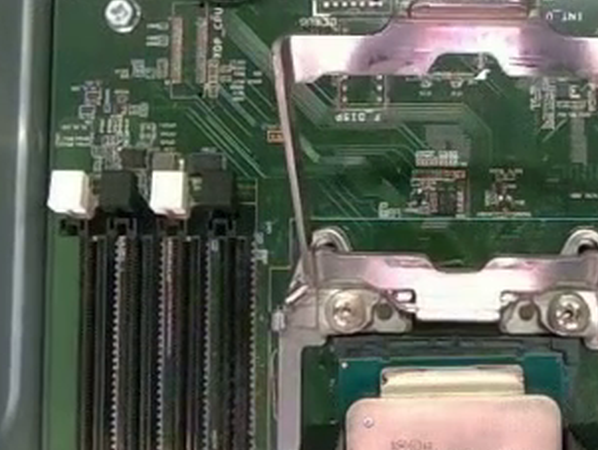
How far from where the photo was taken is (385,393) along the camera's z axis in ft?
0.53

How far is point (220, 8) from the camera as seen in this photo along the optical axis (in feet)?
0.58

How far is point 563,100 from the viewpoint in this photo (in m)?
0.16

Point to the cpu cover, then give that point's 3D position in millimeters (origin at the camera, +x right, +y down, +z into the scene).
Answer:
(466, 42), at (36, -39, 164)

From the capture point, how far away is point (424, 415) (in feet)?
0.52

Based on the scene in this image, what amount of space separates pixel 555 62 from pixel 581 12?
0.01 meters

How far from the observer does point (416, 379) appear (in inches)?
6.39

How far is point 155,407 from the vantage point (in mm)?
179

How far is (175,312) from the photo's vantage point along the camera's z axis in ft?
0.58

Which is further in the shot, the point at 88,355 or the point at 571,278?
the point at 88,355

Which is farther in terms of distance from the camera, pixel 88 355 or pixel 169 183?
pixel 88 355

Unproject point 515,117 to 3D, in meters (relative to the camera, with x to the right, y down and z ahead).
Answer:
(0.047, -0.023, 0.165)

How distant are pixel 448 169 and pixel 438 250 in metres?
0.02

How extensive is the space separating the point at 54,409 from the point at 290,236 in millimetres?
63

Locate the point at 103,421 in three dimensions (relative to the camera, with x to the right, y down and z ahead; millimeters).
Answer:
(-41, 41, 179)

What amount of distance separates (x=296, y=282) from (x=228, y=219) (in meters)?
0.02

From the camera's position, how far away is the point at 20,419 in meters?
0.18
